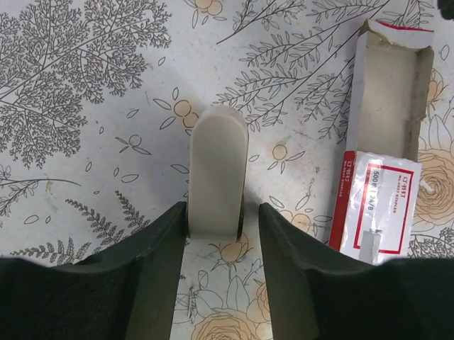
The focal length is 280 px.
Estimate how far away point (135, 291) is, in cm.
6.9
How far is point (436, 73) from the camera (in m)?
0.152
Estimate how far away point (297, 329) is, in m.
0.074
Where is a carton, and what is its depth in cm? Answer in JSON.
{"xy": [379, 182], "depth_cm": 13.4}
